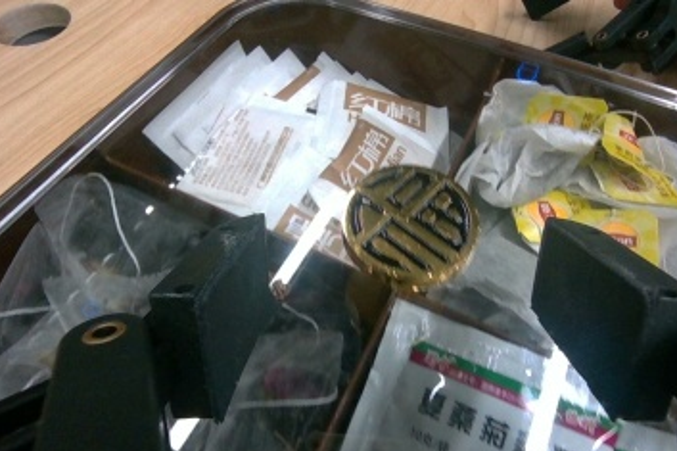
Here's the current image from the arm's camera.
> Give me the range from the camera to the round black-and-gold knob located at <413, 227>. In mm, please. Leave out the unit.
96
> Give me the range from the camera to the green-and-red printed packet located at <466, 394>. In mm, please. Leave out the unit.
116
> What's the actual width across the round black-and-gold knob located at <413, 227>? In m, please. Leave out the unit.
0.032
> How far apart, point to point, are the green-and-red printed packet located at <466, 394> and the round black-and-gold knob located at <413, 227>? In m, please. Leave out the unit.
0.054
